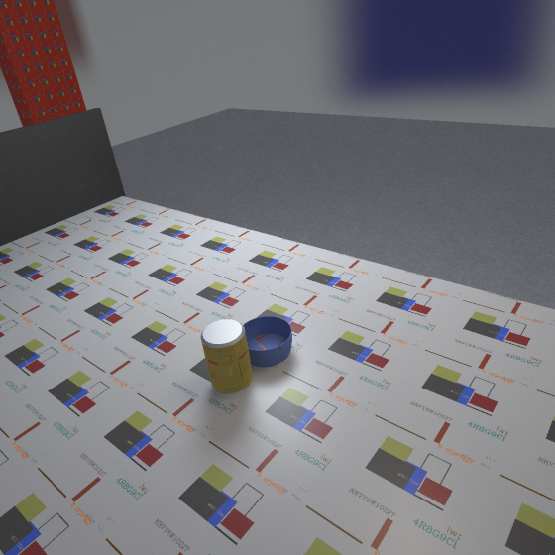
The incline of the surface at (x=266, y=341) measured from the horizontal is 0°.
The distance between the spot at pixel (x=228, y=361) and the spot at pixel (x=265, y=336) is 17.1 cm.
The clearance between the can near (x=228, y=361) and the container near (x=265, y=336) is 0.7 cm.
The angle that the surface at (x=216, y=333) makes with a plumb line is 90°.
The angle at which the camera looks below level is 31°.
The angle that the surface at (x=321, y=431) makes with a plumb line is 90°.
